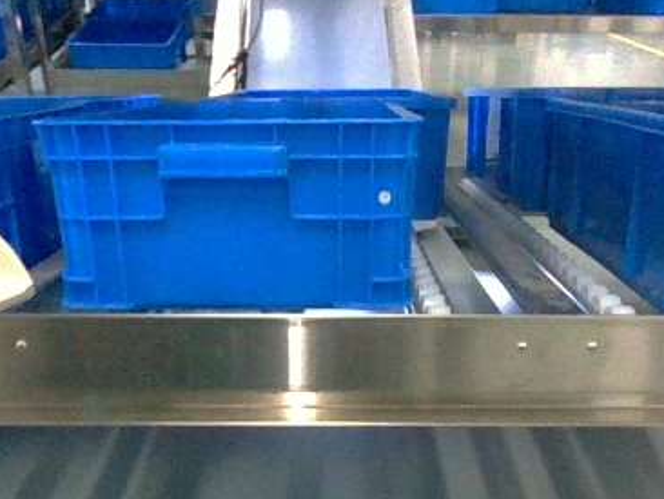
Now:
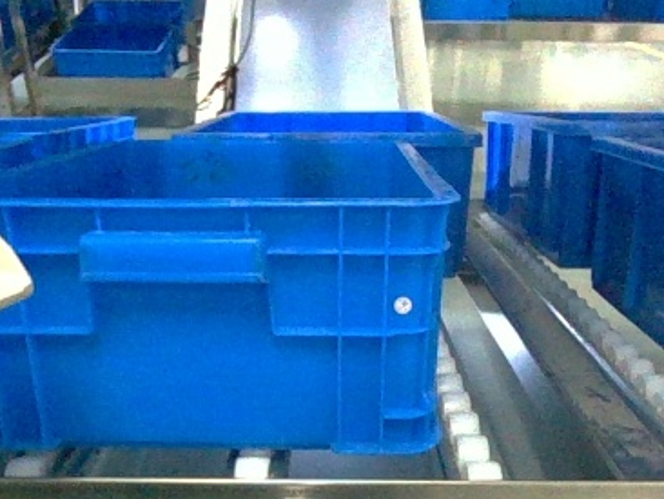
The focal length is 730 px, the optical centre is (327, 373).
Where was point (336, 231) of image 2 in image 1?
[337, 141]
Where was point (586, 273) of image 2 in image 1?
[545, 217]
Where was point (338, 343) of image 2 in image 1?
[338, 225]
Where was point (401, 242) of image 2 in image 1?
[383, 149]
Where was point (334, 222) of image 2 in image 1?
[336, 135]
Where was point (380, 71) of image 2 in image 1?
[374, 56]
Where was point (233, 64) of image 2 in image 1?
[243, 50]
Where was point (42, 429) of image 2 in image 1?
[124, 293]
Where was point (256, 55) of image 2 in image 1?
[264, 42]
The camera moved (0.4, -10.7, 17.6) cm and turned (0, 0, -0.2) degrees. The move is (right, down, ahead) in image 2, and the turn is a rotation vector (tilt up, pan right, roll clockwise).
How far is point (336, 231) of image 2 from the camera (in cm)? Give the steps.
Same point in image 1: (337, 141)
Lens distortion: small
Without the rotation = (337, 141) rotated by (0, 0, 0.2) degrees = (338, 141)
Parallax in y = 141 - 231 = -90 px
Pixels from centre = 141 - 373 = -232 px
Depth = (focal length · move down - pixels from centre · move ahead) / parallax = (730 · (-10.7) - (-232) · 17.6) / (-90) = (-7811 - (-4083.2)) / (-90) = -3727.8 / (-90) = 41.4 cm
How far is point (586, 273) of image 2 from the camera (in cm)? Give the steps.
Same point in image 1: (545, 217)
Lens distortion: small
Without the rotation = (545, 217) rotated by (0, 0, 0.2) degrees = (546, 218)
Parallax in y = 218 - 273 = -55 px
Pixels from centre = 218 - 373 = -155 px
Depth = (focal length · move down - pixels from centre · move ahead) / parallax = (730 · (-10.7) - (-155) · 17.6) / (-55) = (-7811 - (-2728)) / (-55) = -5083 / (-55) = 92.4 cm
